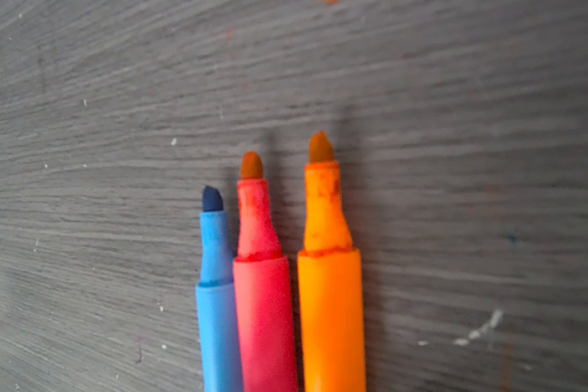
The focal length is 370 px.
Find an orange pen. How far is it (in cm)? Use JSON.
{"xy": [328, 260], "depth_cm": 8.6}
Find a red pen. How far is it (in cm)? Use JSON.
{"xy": [261, 265], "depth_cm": 9.5}
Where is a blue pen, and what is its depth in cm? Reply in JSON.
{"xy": [217, 319], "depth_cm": 10.5}
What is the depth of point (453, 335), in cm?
8.4
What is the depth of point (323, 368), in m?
0.088
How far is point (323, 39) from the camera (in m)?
0.090
